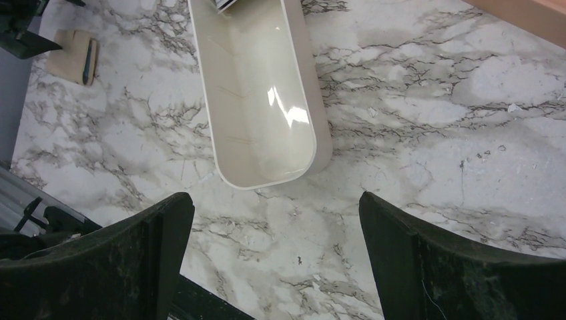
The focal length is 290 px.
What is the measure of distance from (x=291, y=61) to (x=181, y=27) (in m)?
0.178

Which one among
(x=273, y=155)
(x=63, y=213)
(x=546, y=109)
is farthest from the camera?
(x=63, y=213)

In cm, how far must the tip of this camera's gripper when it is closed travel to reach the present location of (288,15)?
18.3

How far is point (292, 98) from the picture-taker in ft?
1.095

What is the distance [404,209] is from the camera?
0.291m

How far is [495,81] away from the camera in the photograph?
264 mm

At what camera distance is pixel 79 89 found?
0.475 meters

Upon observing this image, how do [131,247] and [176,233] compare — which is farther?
[176,233]

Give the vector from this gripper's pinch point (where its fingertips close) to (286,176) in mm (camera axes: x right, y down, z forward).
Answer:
(7, -2, 188)

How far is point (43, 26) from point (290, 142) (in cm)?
52.1

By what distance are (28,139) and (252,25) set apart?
0.481 metres

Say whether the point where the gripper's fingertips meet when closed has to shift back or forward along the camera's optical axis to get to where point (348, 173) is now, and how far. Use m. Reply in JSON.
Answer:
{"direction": "forward", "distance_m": 0.162}

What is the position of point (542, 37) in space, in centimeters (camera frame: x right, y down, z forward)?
(22.5, -10.9, 25.0)

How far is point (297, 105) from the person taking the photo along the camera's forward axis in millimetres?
332

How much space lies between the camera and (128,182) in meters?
0.430

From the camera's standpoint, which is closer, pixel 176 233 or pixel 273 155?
pixel 176 233

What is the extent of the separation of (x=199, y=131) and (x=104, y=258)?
32.1 cm

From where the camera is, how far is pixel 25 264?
56mm

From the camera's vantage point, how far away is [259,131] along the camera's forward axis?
0.349 m

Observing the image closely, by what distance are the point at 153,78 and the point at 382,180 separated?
0.341m

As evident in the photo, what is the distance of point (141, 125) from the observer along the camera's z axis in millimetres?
423

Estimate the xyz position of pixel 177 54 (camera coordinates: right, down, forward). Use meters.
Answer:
(-0.149, -0.150, 0.400)

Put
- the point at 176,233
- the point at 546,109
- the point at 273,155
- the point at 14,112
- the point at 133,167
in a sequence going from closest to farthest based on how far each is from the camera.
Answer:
1. the point at 176,233
2. the point at 546,109
3. the point at 273,155
4. the point at 133,167
5. the point at 14,112

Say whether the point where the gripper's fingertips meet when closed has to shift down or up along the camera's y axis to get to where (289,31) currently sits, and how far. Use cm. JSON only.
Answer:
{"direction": "up", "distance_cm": 13.3}

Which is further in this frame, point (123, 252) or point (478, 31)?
point (478, 31)

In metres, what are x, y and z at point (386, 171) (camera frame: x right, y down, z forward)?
(0.104, 0.010, 0.298)

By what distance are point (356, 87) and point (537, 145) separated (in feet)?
0.558
